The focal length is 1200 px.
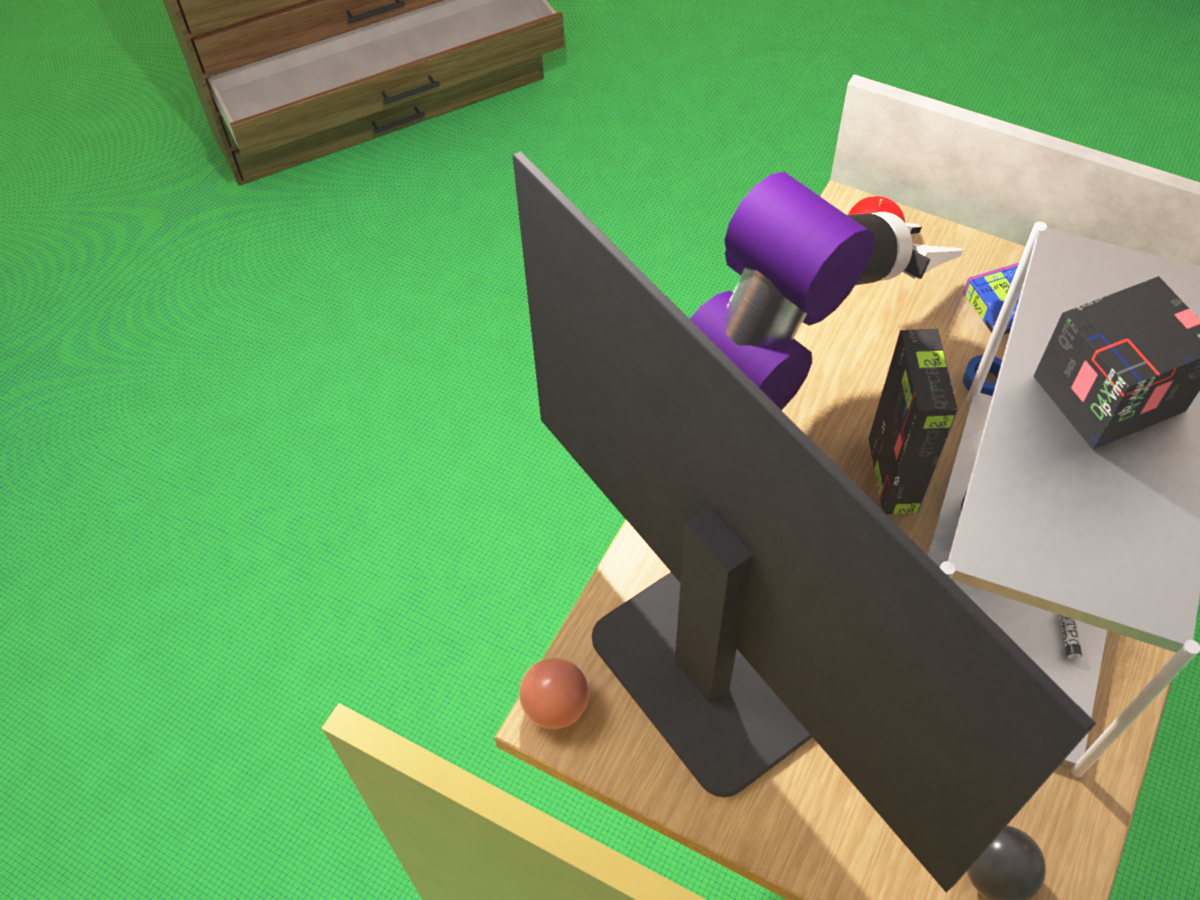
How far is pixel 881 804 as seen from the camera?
0.99 metres

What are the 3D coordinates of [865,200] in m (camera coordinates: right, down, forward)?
(0.324, -0.304, 1.460)

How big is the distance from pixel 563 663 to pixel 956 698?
0.44m

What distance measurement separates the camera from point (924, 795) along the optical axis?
90.5cm

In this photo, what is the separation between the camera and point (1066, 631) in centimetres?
117.4

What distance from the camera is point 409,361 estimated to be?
251.8 cm

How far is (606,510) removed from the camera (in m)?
2.30

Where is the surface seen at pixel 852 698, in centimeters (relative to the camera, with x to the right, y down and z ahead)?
(19.5, 19.2, 92.6)

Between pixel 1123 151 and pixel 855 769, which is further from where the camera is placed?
pixel 1123 151

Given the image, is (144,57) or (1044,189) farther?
(144,57)

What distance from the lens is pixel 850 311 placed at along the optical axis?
4.735 ft

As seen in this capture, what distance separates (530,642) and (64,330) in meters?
1.27

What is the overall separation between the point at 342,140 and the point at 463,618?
1292mm

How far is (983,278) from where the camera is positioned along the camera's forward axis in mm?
1431

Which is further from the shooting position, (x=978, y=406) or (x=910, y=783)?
(x=978, y=406)

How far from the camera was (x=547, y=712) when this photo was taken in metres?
1.11

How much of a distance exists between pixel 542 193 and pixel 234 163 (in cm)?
206.0
